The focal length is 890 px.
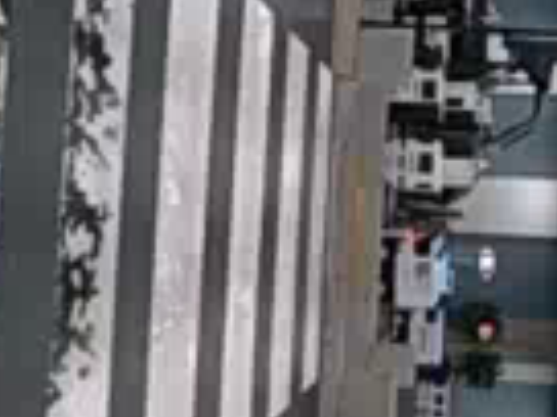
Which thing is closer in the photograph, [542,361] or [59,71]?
[59,71]

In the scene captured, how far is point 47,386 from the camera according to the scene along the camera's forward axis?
2.501 metres

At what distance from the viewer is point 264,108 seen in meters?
4.636

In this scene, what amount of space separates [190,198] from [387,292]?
614.6 cm

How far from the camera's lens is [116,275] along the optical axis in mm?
2905

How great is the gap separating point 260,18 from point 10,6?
233.6 centimetres

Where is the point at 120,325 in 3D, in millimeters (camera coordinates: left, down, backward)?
(511, 383, -2978)

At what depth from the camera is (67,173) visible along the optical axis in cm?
253.1

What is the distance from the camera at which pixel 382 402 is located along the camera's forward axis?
6694 mm

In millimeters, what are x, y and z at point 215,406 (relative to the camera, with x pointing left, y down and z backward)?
(278, 896, -4067)

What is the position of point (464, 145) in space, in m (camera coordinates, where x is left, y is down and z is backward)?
(-2.117, -0.719, -9.923)

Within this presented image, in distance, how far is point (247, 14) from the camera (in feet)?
13.778

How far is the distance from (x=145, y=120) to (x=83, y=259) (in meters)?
0.599

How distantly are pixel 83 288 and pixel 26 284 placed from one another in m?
0.349

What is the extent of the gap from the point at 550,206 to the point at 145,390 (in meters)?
12.398

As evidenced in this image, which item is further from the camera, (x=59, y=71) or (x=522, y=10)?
(x=522, y=10)

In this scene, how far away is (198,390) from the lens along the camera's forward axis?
3.788 m

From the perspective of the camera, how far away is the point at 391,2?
22.530ft

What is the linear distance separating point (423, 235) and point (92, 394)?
23.093ft

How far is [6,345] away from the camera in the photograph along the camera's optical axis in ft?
7.437
